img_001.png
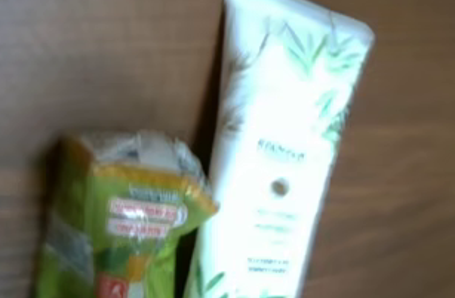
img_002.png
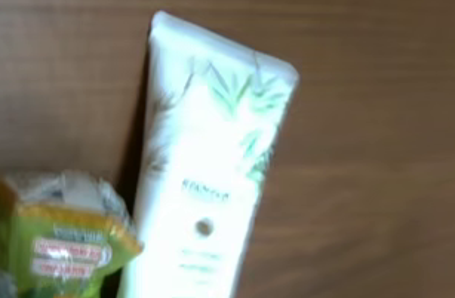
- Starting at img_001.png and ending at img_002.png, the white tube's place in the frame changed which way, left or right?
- left
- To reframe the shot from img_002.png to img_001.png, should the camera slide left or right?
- left
